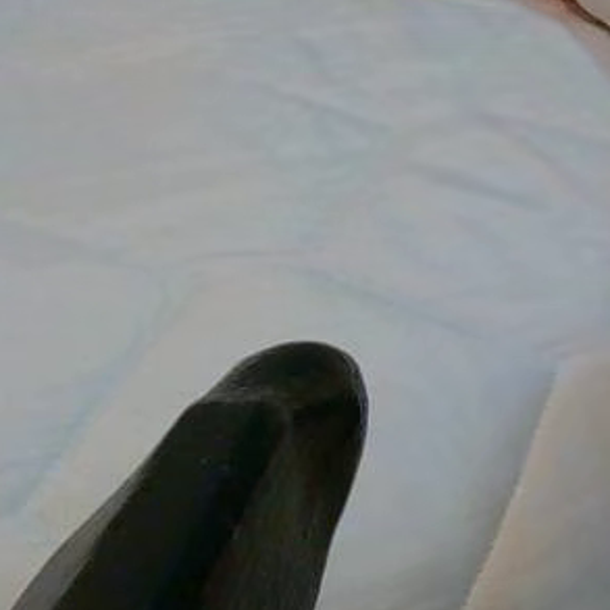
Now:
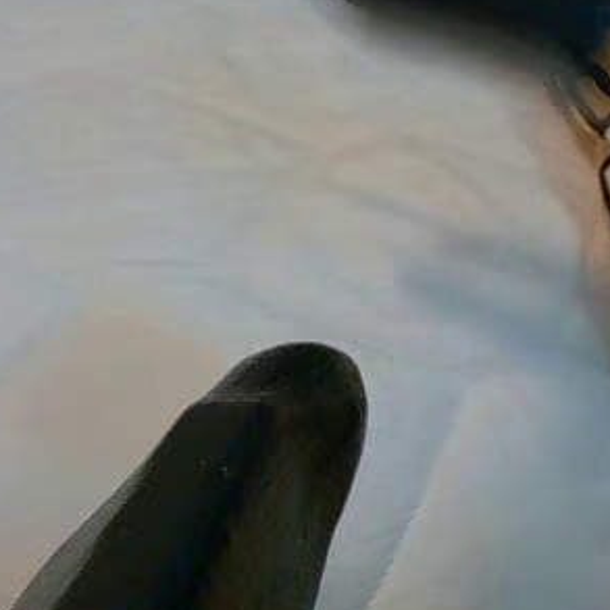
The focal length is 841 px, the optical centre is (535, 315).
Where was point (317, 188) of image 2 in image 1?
[400, 170]
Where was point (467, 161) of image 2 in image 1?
[544, 135]
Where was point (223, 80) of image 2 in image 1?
[300, 64]
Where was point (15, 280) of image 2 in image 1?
[124, 275]
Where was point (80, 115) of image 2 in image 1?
[167, 108]
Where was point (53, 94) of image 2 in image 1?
[140, 88]
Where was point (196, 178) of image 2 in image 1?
[283, 165]
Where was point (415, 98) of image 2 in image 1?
[488, 73]
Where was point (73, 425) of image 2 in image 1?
hidden
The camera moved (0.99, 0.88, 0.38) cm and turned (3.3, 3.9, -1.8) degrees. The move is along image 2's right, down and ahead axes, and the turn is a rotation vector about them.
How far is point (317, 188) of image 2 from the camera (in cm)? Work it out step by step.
Same point in image 1: (400, 170)
Lens distortion: small
Without the rotation = (400, 170) rotated by (-3.3, -3.9, 1.8) degrees = (346, 213)
Disparity in x = 346 - 317 = 29 px
Pixels from centre = 346 - 535 = -189 px
Depth = (focal length * move right - pixels from centre * move ahead) / disparity = (841 * 0.99 - (-189) * 0.38) / 29 = (832.59 - (-71.82)) / 29 = 904.41 / 29 = 31.2 cm
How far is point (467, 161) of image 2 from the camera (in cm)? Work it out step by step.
Same point in image 1: (544, 135)
Lens distortion: small
Without the rotation = (544, 135) rotated by (-3.3, -3.9, 1.8) degrees = (492, 184)
Disparity in x = 492 - 467 = 25 px
Pixels from centre = 492 - 535 = -43 px
Depth = (focal length * move right - pixels from centre * move ahead) / disparity = (841 * 0.99 - (-43) * 0.38) / 25 = (832.59 - (-16.34)) / 25 = 848.93 / 25 = 34.0 cm
